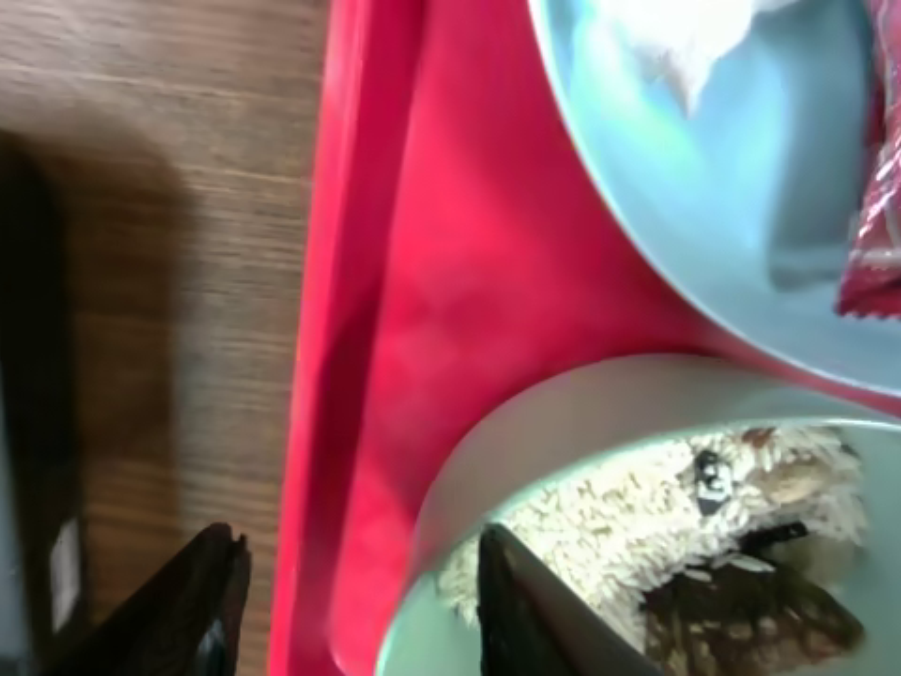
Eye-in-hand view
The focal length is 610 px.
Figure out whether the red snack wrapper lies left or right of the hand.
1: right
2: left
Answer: 1: right
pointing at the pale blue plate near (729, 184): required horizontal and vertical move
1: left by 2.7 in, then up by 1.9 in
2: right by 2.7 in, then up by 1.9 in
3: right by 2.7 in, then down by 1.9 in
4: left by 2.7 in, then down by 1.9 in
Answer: 2: right by 2.7 in, then up by 1.9 in
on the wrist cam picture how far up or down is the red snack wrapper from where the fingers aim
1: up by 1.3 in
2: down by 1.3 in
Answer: 1: up by 1.3 in
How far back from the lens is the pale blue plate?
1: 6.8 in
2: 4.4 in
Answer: 2: 4.4 in
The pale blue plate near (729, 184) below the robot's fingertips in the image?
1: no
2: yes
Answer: 1: no
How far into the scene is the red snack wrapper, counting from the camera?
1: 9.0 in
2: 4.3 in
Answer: 2: 4.3 in
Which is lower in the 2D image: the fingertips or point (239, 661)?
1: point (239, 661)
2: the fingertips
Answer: 1: point (239, 661)
